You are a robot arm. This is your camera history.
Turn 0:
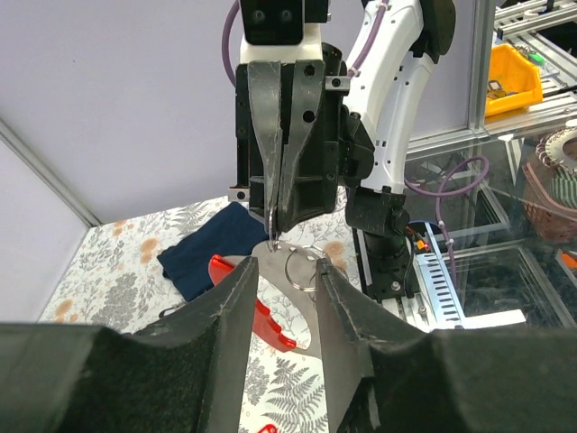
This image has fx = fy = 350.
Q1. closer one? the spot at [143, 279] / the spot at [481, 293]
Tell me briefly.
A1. Looks like the spot at [481, 293].

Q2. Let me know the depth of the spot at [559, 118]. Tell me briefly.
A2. I'd say 28.4 inches.

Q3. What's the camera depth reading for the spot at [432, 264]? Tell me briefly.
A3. 22.7 inches, roughly.

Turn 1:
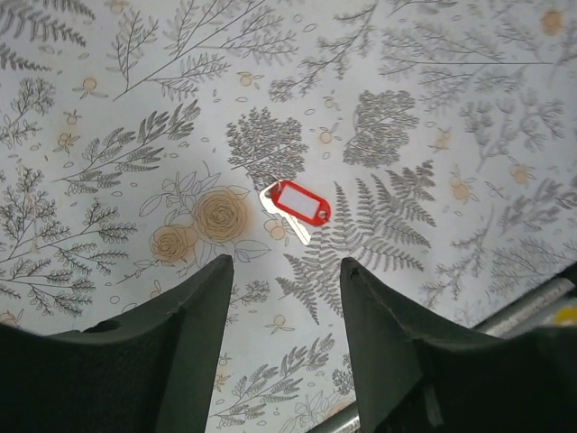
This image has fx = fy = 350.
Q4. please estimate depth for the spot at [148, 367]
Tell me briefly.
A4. I'd estimate 2.5 inches.

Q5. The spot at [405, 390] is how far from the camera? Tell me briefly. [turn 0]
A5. I'd estimate 1.8 inches.

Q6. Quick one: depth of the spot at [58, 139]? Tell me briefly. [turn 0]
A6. Looks like 32.4 inches.

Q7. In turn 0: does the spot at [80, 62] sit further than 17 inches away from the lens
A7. Yep

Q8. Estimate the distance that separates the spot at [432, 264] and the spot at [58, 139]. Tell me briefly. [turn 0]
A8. Around 34.0 inches.

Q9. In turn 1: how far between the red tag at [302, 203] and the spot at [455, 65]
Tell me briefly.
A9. Best guess: 6.7 inches.

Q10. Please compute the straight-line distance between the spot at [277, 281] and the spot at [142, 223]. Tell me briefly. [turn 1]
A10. Roughly 4.2 inches.

